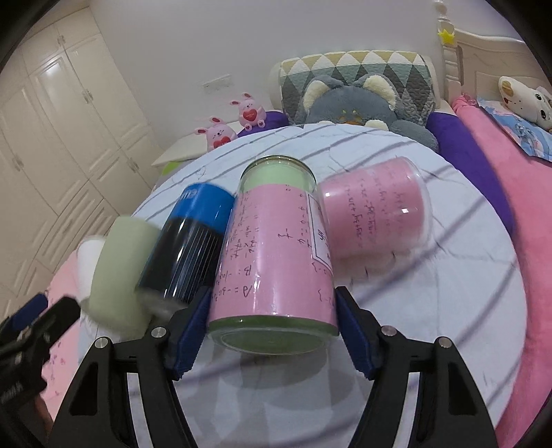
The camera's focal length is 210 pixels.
### How far does the camera sit from the point at (337, 62)?
(A) 162.4 cm (B) 63.0 cm (C) 101.1 cm
B

### Which one is more in the foreground, the point at (116, 110) or the point at (221, 299)?
(A) the point at (116, 110) (B) the point at (221, 299)
B

### How far back from the lens is the point at (422, 129)?
(A) 48.4 cm (B) 30.6 cm
A

### Looking at this photo, what's the depth of the point at (335, 274)?
(A) 30.1 cm (B) 14.9 cm (C) 10.5 cm (D) 21.1 cm
B

### Estimate how far the point at (335, 274) lies from the point at (271, 369) in the physical scene.
(A) 8.1 cm (B) 3.8 cm
A

### If you stretched a string from the point at (221, 299) straight to the point at (422, 129), how long would it be?
(A) 73.0 cm (B) 33.3 cm
A

### Depth of the point at (271, 369) from the viewer?
(A) 6.1 cm (B) 11.9 cm
B

### Calculate the distance from the point at (337, 62) to the point at (328, 146).
(A) 119.3 cm (B) 44.3 cm (C) 72.7 cm
C

